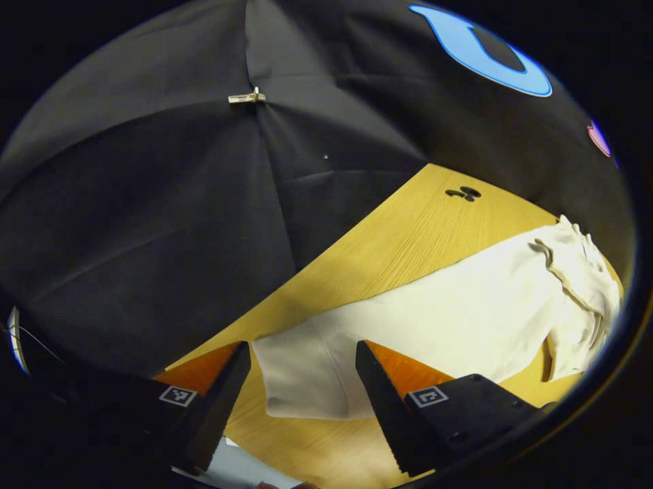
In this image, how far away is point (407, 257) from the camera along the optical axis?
280 millimetres

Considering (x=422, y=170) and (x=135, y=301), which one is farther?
(x=422, y=170)

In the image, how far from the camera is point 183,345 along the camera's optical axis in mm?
459

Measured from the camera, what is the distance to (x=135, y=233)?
31.7 centimetres

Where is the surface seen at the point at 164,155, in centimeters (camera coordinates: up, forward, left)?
(19.9, 29.8, 30.4)

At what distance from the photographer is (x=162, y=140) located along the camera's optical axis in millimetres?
279

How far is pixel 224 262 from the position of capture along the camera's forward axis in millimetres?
490

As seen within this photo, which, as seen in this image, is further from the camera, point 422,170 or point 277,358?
point 422,170

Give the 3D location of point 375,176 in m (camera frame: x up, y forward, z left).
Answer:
(0.219, 0.578, -0.140)

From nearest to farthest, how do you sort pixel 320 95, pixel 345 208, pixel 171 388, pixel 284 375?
1. pixel 171 388
2. pixel 284 375
3. pixel 320 95
4. pixel 345 208

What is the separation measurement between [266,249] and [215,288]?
179 mm

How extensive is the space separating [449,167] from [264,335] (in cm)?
63.3

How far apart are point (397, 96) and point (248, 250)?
1.931 ft

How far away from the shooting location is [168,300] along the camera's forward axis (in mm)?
408

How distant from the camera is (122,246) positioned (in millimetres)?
306

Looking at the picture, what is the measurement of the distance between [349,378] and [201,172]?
1.546 feet

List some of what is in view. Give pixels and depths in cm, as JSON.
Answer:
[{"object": "clip", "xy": [246, 98], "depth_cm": 35.9}, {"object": "cuff", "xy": [305, 387], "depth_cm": 15.8}]

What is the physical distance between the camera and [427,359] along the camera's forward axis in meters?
0.178
